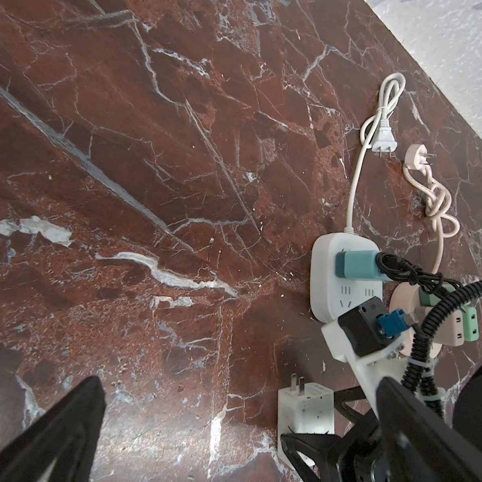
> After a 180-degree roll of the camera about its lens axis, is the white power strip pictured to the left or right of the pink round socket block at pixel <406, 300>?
right
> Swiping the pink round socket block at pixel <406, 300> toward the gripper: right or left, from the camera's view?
left
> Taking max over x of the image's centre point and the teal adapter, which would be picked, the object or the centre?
the object
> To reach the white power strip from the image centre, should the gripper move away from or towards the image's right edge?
towards
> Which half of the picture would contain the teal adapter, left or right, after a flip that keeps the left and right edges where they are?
right
